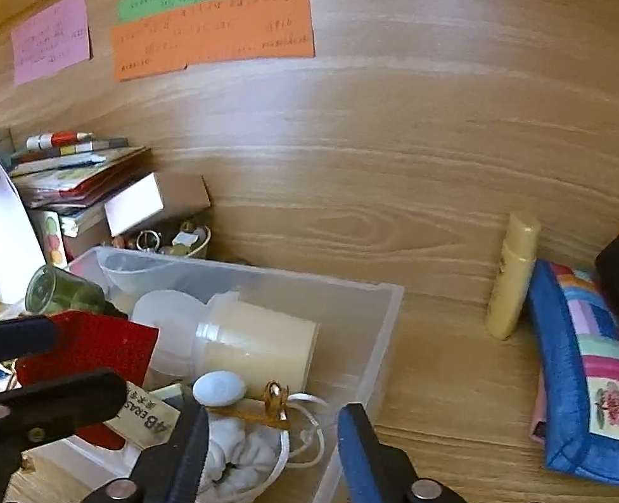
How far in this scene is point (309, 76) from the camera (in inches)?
11.90

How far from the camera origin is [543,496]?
0.547ft

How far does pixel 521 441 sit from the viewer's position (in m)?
0.205

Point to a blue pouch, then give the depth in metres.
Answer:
(600, 393), 0.160 metres

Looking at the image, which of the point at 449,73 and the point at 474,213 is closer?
the point at 449,73

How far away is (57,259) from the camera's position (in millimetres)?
319

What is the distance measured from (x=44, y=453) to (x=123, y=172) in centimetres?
26.6

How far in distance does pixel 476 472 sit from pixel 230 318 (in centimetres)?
17.3

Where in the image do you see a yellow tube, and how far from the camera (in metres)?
(514, 272), 0.266 metres

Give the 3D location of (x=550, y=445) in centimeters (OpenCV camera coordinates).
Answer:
(13.1, 9.3, 15.8)

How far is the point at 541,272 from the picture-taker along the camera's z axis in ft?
0.889

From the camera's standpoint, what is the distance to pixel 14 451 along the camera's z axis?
0.069m

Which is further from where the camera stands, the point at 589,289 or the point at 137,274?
the point at 137,274

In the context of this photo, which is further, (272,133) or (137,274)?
(272,133)

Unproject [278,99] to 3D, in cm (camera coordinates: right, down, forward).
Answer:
(-2.4, -13.2, 31.8)

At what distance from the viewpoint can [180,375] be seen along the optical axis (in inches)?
8.59

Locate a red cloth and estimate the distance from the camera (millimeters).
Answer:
(99, 342), 186 millimeters

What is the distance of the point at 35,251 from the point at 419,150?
1.165 ft

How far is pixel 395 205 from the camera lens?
1.081ft

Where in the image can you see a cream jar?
(251, 336)

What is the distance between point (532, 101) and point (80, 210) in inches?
15.54

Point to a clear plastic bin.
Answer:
(378,342)
